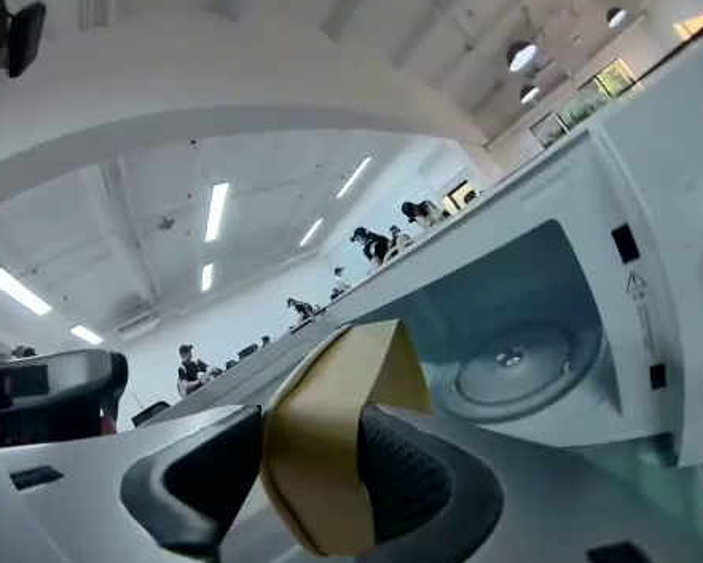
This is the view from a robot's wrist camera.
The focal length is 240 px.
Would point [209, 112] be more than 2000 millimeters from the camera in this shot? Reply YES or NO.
NO.
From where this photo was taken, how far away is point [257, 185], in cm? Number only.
436.7
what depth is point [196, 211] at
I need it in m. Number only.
3.678
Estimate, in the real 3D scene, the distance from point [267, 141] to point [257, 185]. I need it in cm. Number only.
110.4
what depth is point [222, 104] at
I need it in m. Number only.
1.005
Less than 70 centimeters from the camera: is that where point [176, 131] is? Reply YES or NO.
NO.
